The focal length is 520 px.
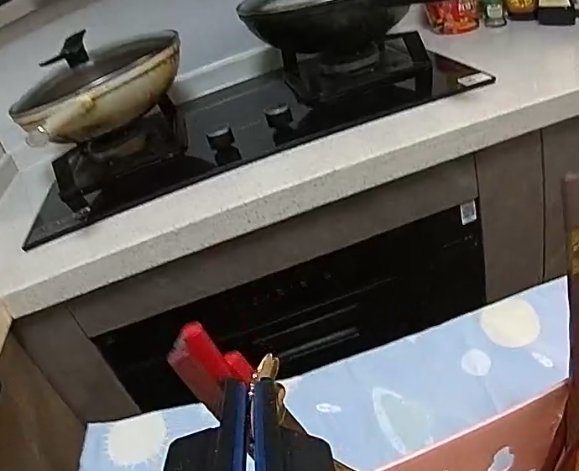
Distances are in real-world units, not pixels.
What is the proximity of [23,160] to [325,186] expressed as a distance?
81.3cm

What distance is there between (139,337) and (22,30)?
0.744 meters

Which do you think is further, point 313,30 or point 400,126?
point 313,30

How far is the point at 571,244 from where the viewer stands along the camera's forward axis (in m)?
0.181

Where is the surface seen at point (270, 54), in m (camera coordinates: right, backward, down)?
(-0.037, -1.094, -0.401)

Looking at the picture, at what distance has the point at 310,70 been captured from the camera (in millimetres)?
877

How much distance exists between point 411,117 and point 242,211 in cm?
27.5

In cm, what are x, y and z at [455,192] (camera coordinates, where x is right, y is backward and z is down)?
(23.1, -69.4, -6.1)

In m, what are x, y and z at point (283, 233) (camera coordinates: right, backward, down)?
(-0.008, -0.663, -0.002)

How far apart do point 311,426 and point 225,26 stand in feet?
3.022

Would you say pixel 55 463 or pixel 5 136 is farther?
pixel 5 136

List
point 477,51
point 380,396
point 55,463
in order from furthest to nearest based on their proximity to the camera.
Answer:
1. point 477,51
2. point 55,463
3. point 380,396

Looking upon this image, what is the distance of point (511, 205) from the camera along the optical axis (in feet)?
2.388

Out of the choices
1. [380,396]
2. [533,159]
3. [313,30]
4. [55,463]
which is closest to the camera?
[380,396]

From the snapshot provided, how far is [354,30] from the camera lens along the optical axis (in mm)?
777

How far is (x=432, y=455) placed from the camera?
0.201m

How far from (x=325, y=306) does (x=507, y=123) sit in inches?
14.32

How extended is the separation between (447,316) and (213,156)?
17.77 inches

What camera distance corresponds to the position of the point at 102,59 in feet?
2.486

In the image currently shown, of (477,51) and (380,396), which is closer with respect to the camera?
(380,396)

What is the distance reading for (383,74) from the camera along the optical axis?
2.699 feet

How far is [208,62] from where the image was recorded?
109.2 centimetres

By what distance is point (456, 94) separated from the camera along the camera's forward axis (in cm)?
72.1
